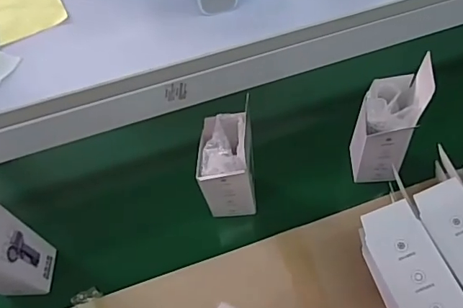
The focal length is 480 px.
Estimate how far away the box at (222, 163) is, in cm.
71.8
